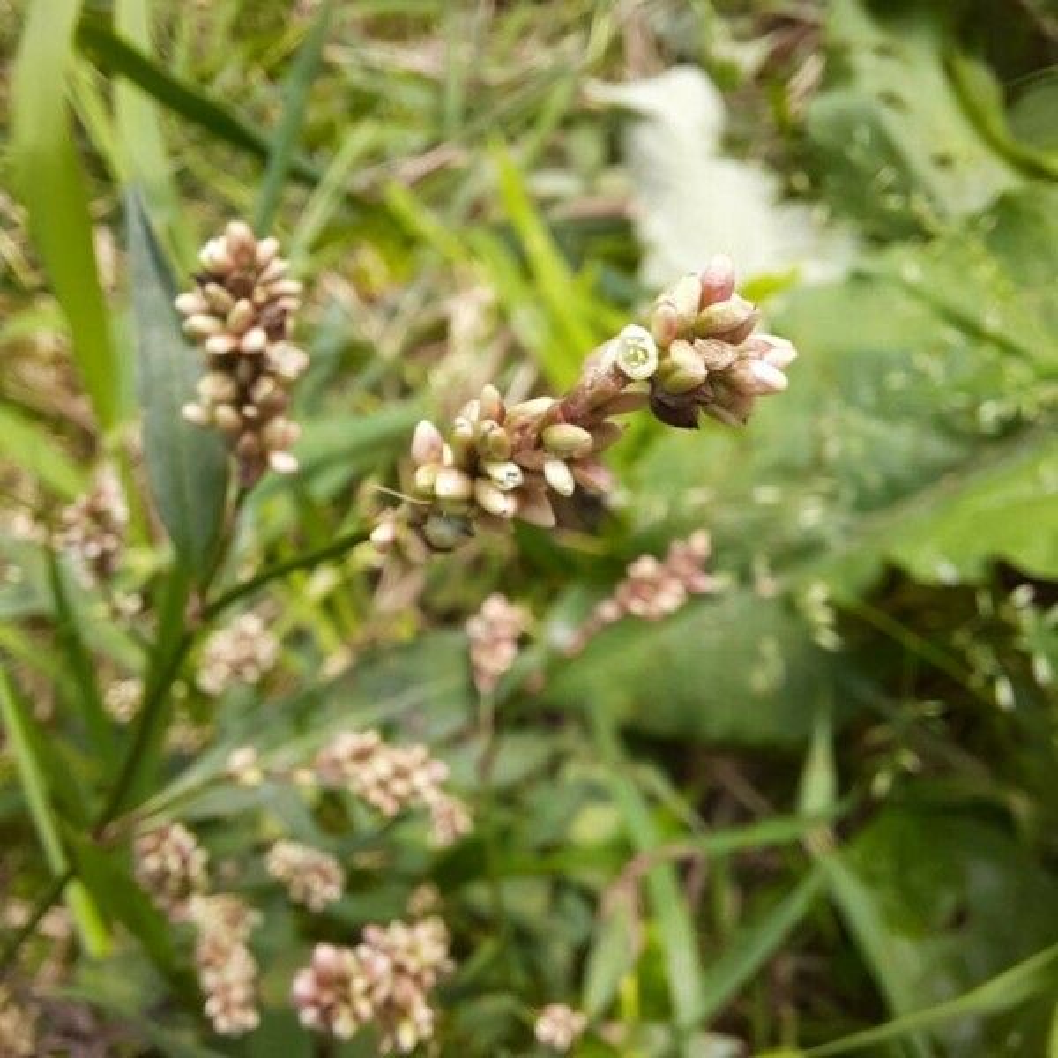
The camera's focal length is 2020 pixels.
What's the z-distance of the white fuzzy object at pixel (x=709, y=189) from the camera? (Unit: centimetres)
24.3 cm
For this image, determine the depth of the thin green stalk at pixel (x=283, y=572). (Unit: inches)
5.3 in
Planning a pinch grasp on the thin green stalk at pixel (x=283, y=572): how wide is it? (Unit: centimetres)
0.1 cm
